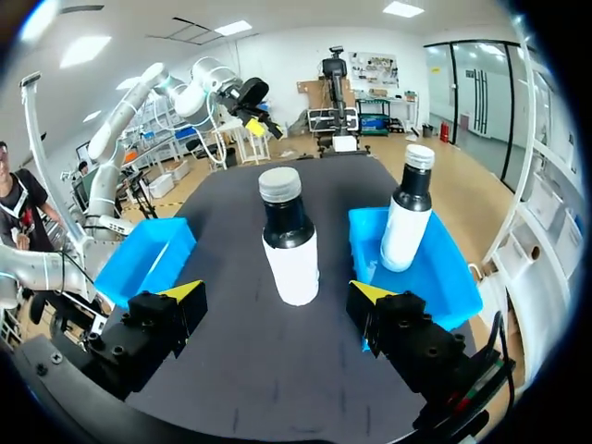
Q: A hand sweeping in sideways from the left side of the frame would come level with which one first, the cap @ (280, 185) or the bottle @ (410, 212)? Return JSON.
A: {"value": "the cap"}
Q: Suppose this picture is shown in an ordinary, unmirrored preview. Does the cap @ (280, 185) appear on the right or left side of the bottle @ (410, 212)? Return JSON.
A: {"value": "left"}
